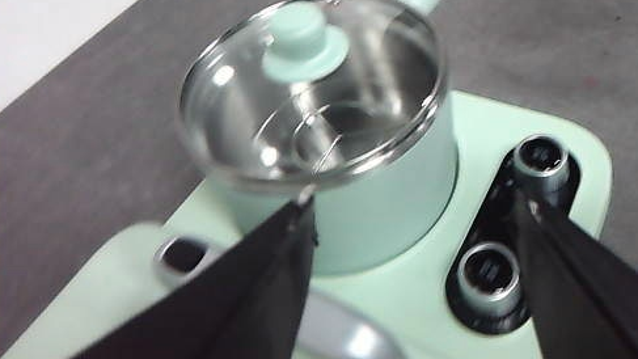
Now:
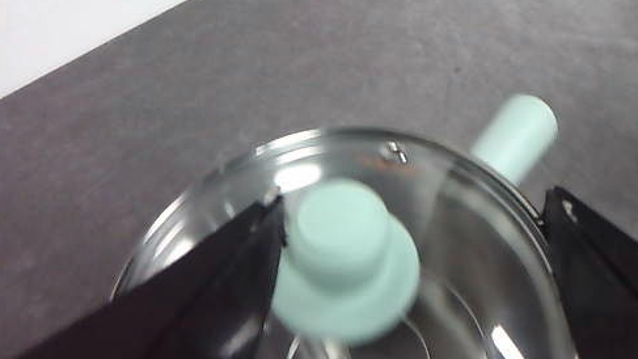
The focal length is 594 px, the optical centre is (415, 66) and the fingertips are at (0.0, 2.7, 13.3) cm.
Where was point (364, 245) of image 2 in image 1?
[310, 24]
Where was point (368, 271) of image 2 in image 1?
[315, 41]
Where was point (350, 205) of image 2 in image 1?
[301, 9]
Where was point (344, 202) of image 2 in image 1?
[298, 8]
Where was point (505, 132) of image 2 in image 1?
out of view
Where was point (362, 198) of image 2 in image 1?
[308, 7]
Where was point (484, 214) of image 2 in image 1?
[395, 29]
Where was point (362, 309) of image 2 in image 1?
[316, 65]
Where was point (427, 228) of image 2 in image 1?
[363, 43]
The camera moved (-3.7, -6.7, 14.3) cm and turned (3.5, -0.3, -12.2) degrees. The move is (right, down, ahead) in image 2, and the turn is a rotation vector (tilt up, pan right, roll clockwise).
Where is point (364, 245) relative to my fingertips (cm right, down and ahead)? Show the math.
In image 1: (310, 24)
Lens distortion: small
With the camera's turn undone = (310, 24) rotated by (-3.5, 0.3, 12.2) degrees = (321, 39)
Shift in y = 39 - 245 = -206 px
Pixels from centre = 39 - 66 = -27 px
Depth = (focal length × move down - pixels from centre × move ahead) / shift = (594 × (-6.7) - (-27) × 14.3) / (-206) = (-3979.8 - (-386.1)) / (-206) = -3593.7 / (-206) = 17.4 cm
Right of the camera = (x - centre x) × depth / focal length = (364 - 415) × 17.4 / 594 = -1.5 cm
Down from the camera = (y - centre y) × depth / focal length = (245 - 66) × 17.4 / 594 = 5.2 cm
Offset = (right, down, depth) - fingertips = (-1.5, 5.2, 17.4) - (0.0, 2.7, 13.3) = (-1.5, 2.5, 4.1) cm
Would the fingertips close on that exact spot? no
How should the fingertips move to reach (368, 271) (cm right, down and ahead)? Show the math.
In image 1: (315, 41)
Lens distortion: small
With the camera's turn undone = (315, 41) rotated by (-3.5, 0.3, 12.2) degrees = (322, 57)
Shift in y = 57 - 271 = -214 px
Pixels from centre = 57 - 66 = -9 px
Depth = (focal length × move down - pixels from centre × move ahead) / shift = (594 × (-6.7) - (-9) × 14.3) / (-214) = (-3979.8 - (-128.7)) / (-214) = -3851.1 / (-214) = 18.0 cm
Right of the camera = (x - centre x) × depth / focal length = (368 - 415) × 18.0 / 594 = -1.4 cm
Down from the camera = (y - centre y) × depth / focal length = (271 - 66) × 18.0 / 594 = 6.2 cm
Offset = (right, down, depth) - fingertips = (-1.4, 6.2, 18.0) - (0.0, 2.7, 13.3) = (-1.4, 3.5, 4.7) cm
Would the fingertips close on that exact spot? no
